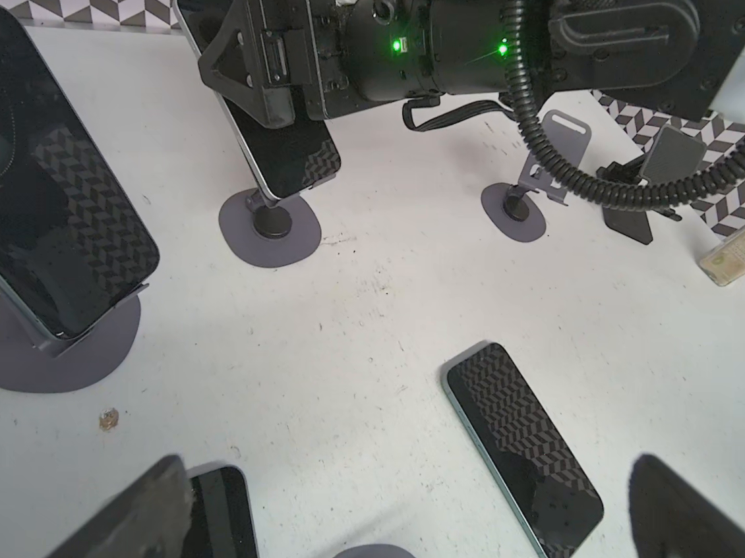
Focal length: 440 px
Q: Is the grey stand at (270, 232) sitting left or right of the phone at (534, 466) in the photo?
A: left
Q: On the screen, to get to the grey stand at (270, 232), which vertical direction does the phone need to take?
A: up
